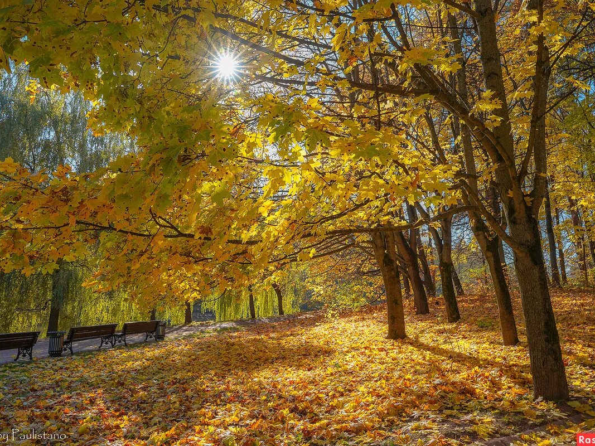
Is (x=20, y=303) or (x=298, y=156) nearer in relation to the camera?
(x=298, y=156)

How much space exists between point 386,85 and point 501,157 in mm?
1896

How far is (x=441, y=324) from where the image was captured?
9.99 meters

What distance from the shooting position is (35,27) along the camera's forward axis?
1.95 meters

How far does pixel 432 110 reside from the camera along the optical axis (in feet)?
27.4

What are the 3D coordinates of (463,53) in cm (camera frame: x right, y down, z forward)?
(293, -299, 607)

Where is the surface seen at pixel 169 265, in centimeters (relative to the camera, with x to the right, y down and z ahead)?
(-127, 42, 340)

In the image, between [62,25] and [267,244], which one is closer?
[62,25]

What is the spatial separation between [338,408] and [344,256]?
38.5 ft

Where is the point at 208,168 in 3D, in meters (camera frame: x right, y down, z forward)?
(-0.61, -0.37, 2.33)

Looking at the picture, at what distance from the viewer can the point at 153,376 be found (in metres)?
7.92

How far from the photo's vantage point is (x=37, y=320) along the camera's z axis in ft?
45.4

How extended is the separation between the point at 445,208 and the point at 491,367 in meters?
6.28

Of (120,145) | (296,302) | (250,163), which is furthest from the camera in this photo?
(296,302)

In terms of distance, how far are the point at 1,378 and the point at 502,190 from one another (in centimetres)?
1034

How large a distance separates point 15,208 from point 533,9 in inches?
235

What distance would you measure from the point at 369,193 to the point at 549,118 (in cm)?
999

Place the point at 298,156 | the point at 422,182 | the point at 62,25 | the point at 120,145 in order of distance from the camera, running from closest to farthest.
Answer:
the point at 62,25, the point at 298,156, the point at 422,182, the point at 120,145

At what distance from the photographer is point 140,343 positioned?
1324cm

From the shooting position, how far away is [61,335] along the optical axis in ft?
33.6

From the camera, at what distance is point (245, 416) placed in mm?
4710

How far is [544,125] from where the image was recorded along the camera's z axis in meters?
4.55

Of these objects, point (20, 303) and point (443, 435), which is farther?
point (20, 303)
